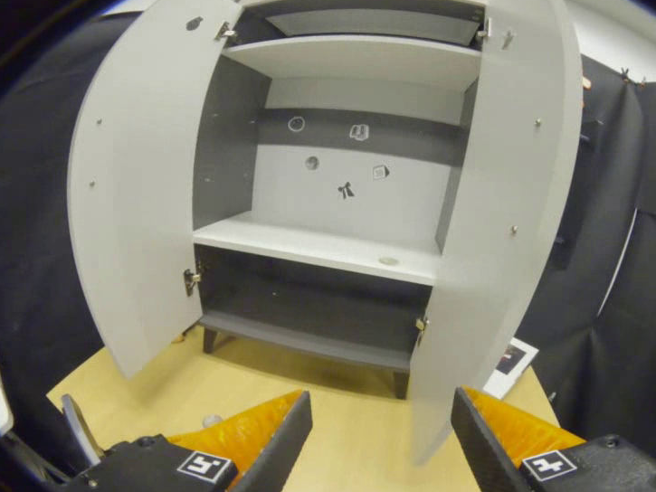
**Question:** What's the distance to the surface at (237, 172) from the camera position? Measure in cm.
**Answer:** 64.7 centimetres.

**Question:** When you look at this picture and think about how far things are from the camera, which would you say is nearer, the surface at (278, 273) or the surface at (497, 103)?
**Answer:** The surface at (497, 103).

**Question:** What's the additional depth of the surface at (186, 387) compared with the surface at (386, 458)? Measure in cm.
**Answer:** 16.7 centimetres.

**Question:** Please tell me the depth of the surface at (346, 218) as seen from the camera. Measure in cm.
**Answer:** 70.9 centimetres.

**Question:** Compute the depth of the surface at (583, 361) in camera coordinates. Measure in cm.
**Answer:** 74.5 centimetres.

**Question:** Can you estimate how far the surface at (386, 458) is from the surface at (237, 172)? Measure in cm.
**Answer:** 74.0 centimetres.

